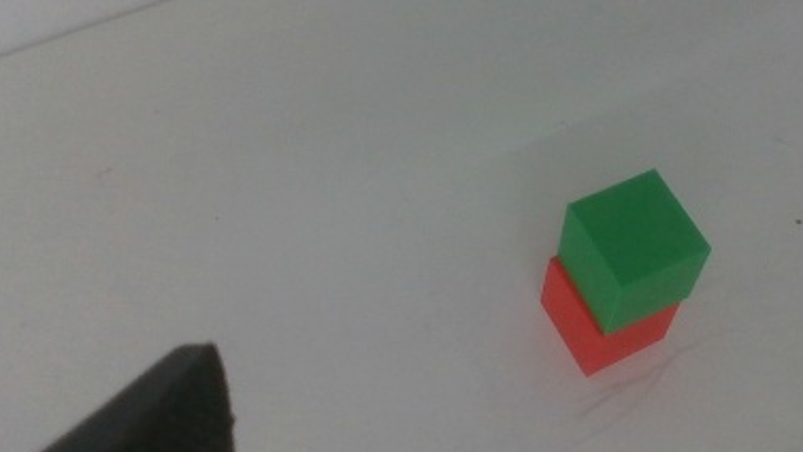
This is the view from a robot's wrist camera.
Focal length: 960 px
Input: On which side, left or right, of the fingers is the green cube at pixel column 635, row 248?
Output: Right
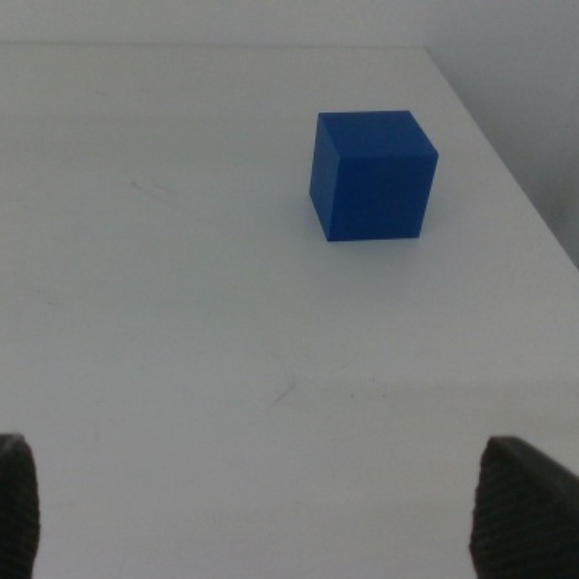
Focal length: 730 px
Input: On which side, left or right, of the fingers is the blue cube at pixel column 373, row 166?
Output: Right
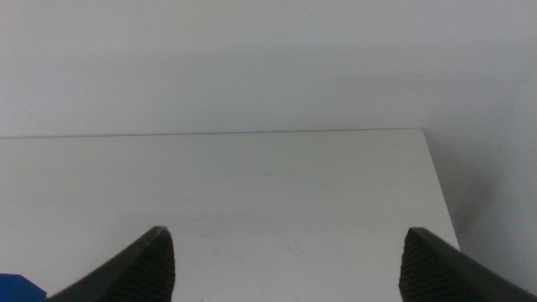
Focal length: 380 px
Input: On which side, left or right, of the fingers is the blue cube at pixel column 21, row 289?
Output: Left
